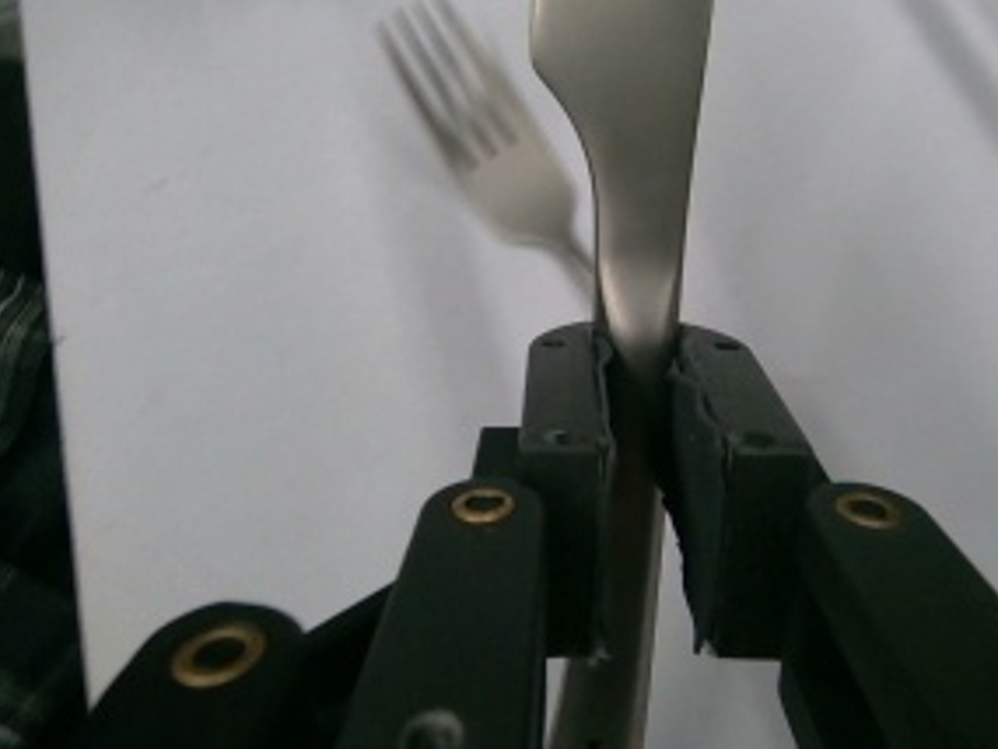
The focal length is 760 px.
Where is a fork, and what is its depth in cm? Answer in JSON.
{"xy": [456, 82], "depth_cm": 19.9}
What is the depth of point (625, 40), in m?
0.085
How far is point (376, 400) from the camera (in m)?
0.169
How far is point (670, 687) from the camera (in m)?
0.143
